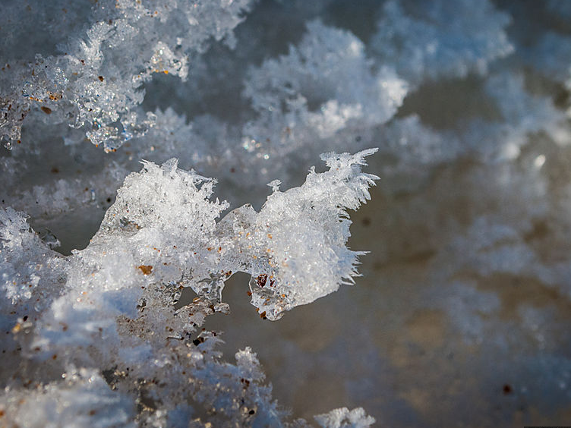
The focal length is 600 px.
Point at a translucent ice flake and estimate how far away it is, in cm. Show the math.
Pixel: (301, 237)
Endpoints: (253, 303), (365, 150)
Size in pixels = √((365 − 253)² + (303 − 150)²) = 190 px
True size ≈ 3.0 cm
Depth = focal length × true size ÷ size in pixels = 600 × 3.0 ÷ 190 = 9.5 cm
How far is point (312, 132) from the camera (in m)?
0.122
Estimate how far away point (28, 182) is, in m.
0.109
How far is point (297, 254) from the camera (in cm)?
9.4
